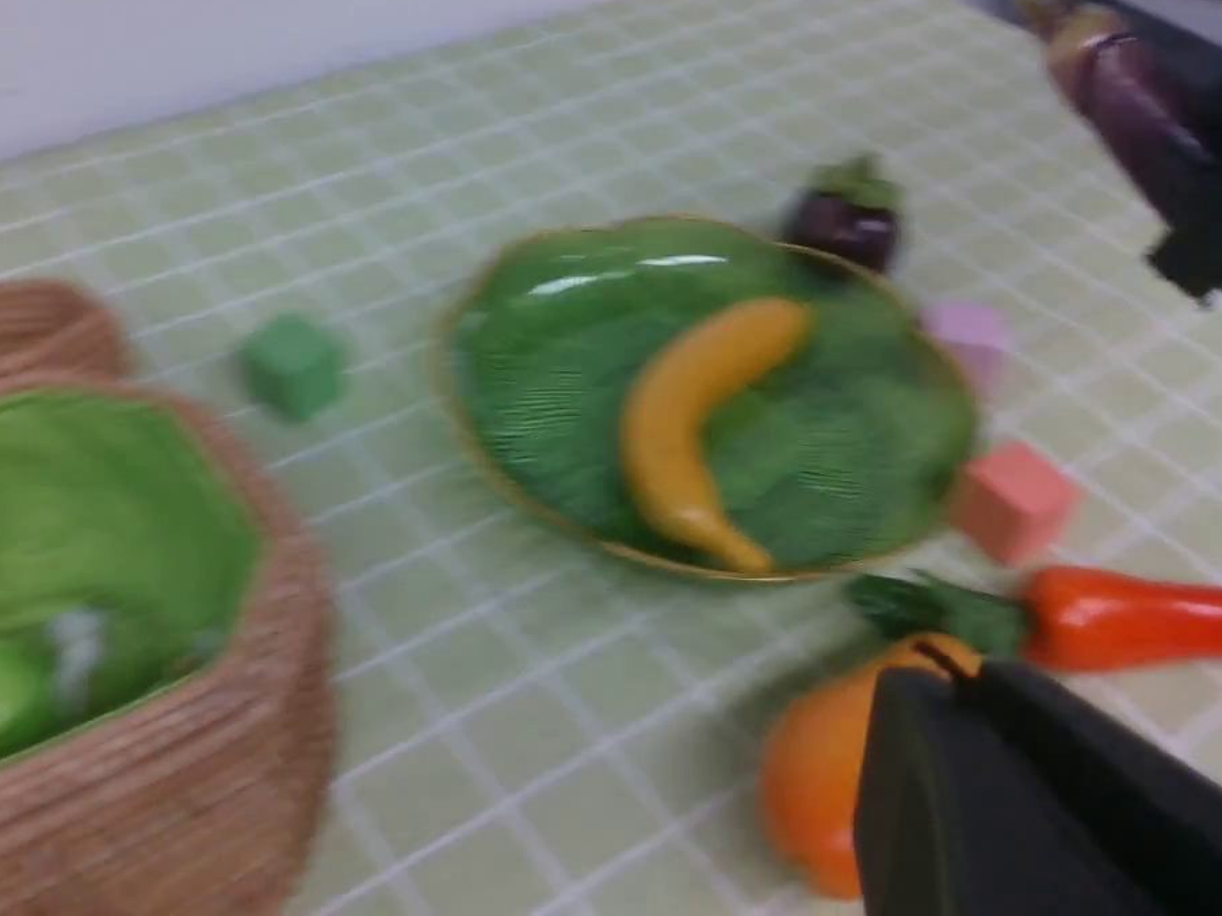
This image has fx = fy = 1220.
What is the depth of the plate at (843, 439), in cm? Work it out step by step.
True size ≈ 24.8 cm
Edge pixels: (446, 317), (954, 479)
Size in the image = √((954 − 446)² + (479 − 317)²) = 533 px
Depth = focal length × true size / size in the image = 1220 × 24.8 / 533 = 56.8 cm
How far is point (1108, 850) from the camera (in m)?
0.088
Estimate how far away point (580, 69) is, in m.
0.920
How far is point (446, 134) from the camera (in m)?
0.831
